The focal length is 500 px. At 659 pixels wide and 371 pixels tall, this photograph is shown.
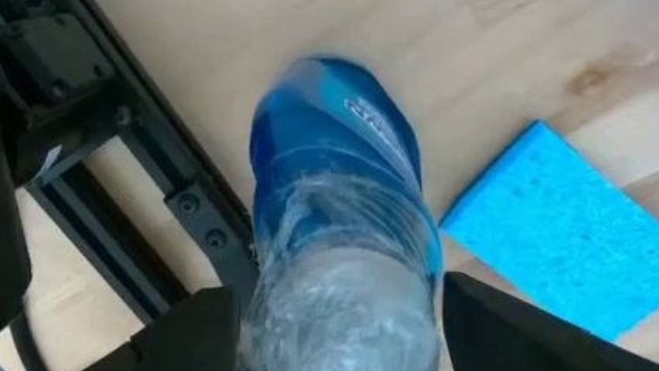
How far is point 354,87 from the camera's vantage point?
18.8 centimetres

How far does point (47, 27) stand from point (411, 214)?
12.3 cm

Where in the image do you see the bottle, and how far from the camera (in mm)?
[343, 284], 100 mm

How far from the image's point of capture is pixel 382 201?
0.417ft

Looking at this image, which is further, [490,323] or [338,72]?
[338,72]

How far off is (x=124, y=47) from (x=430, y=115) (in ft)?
0.416

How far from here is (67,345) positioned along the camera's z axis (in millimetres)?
276

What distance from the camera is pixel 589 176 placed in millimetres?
219

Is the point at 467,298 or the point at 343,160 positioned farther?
the point at 343,160

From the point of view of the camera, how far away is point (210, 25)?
0.687ft

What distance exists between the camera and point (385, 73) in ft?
0.709

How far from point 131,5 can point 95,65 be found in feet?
0.189

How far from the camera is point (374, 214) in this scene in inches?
4.76

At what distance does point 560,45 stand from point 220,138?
14.7 centimetres

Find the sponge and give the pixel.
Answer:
(576,230)

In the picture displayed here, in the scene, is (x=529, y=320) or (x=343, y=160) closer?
(x=529, y=320)

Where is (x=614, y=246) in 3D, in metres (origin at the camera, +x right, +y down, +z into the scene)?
(0.125, 0.027, 0.229)

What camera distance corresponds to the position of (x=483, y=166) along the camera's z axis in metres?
0.232

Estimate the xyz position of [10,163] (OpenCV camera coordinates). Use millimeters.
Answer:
(-66, -5, 99)
